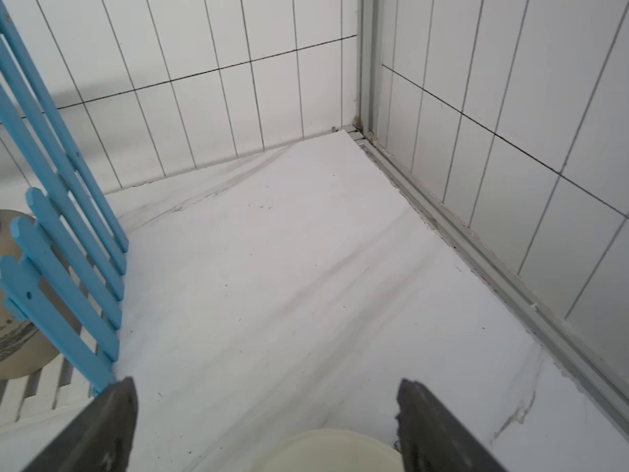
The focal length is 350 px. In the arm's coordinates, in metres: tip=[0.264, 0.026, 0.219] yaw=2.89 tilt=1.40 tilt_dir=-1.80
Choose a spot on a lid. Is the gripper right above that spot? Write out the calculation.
Lid: at (320, 462)
Spot straight below the gripper: below the image
Error right in the image ≈ 0.011 m
Error up in the image ≈ 0.016 m
Image right, in the arm's axes = (cos(yaw), sin(yaw)) = (cos(2.89), sin(2.89)) = (-0.969, 0.249)
Image up, in the arm's axes = (-sin(yaw), cos(yaw)) = (-0.249, -0.969)
Move = error right × image right + error up × image up = 0.011 × (-0.969, 0.249) + 0.016 × (-0.249, -0.969) = (-0.015, -0.013) m
New position = tip + move = (0.264, 0.026) + (-0.015, -0.013) = (0.249, 0.013) m
Distance to move = √((-0.015)² + (-0.013)²) = 0.01985 m
Lined up (within 0.02 m)? 0.01985 < 0.02, so yes
